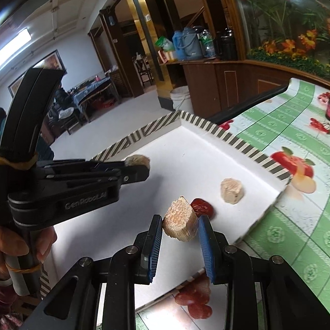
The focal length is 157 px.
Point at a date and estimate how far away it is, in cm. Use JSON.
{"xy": [203, 207], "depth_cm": 16.4}
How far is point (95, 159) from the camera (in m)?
0.231
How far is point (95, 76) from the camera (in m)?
3.321
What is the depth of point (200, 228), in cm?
10.6
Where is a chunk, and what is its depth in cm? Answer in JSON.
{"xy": [232, 190], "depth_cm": 16.8}
